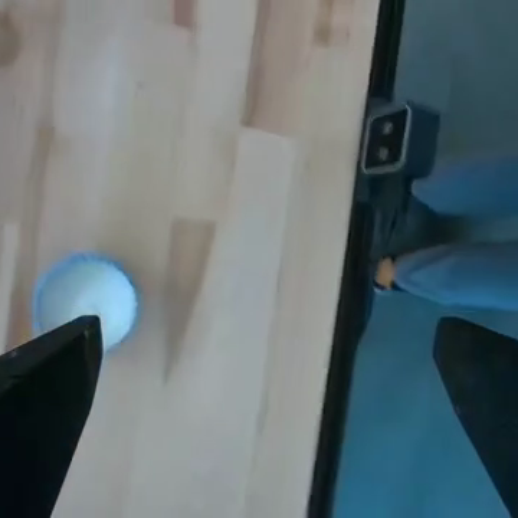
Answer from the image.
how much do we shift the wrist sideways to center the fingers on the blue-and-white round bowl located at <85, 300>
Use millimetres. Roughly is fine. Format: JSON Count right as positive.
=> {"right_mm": -96}
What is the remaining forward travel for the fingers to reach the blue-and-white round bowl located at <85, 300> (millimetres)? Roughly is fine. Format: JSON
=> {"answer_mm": 165}
